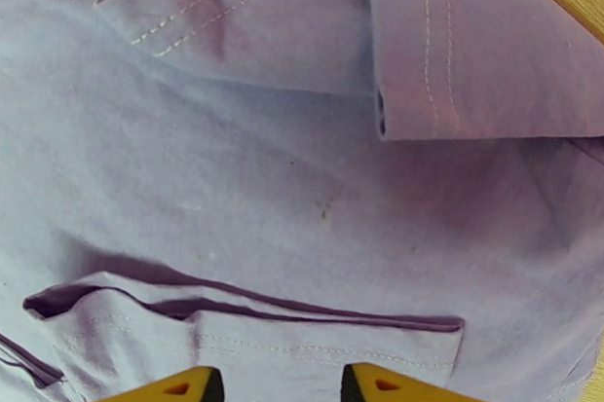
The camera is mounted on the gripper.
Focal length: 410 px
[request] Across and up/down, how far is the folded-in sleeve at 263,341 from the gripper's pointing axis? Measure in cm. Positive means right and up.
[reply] -0.7, -3.5
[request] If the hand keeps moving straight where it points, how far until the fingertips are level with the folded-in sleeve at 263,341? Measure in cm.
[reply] 4.4
